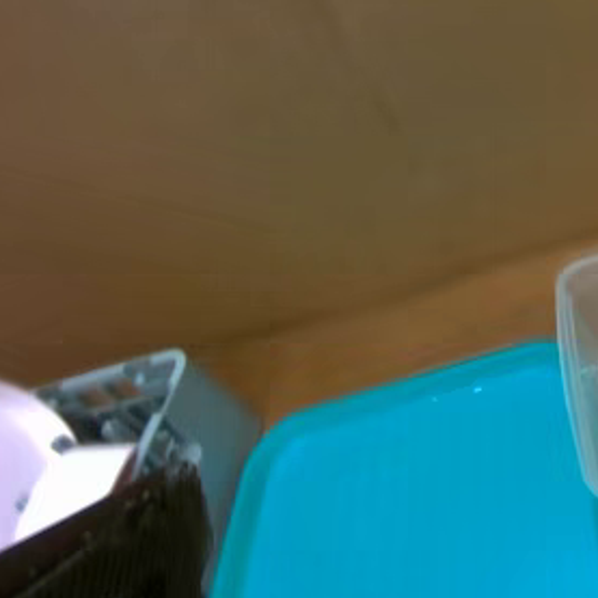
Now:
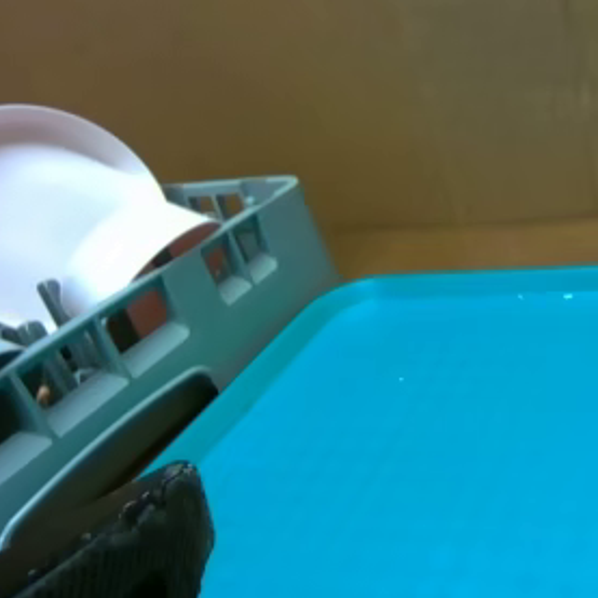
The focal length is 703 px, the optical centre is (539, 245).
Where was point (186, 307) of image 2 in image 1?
hidden
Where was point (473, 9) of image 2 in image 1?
[293, 136]
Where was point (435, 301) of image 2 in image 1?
[359, 422]
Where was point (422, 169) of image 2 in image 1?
[291, 277]
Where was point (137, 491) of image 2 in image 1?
on the gripper
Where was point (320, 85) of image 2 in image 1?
[158, 234]
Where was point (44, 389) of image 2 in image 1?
out of view
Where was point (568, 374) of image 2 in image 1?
[506, 482]
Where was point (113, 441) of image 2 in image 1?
out of view
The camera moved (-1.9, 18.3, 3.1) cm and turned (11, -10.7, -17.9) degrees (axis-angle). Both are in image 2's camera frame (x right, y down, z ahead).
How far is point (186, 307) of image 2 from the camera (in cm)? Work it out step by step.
Same point in image 1: hidden, so can't triangulate
Depth ≈ 46.6 cm
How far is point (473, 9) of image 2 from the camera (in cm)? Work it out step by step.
Same point in image 1: (293, 136)
Lens distortion: small
Corrected for the turn = (293, 136) rotated by (-11, 10.7, 17.9) degrees = (456, 226)
Shift in y = 226 - 9 = 217 px
Pixels from centre = 226 - 245 = -19 px
Depth = (focal length × move down - pixels from centre × move ahead) / shift = (703 × 18.3 - (-19) × 3.1) / 217 = (12864.9 - (-58.9)) / 217 = 12923.8 / 217 = 59.6 cm
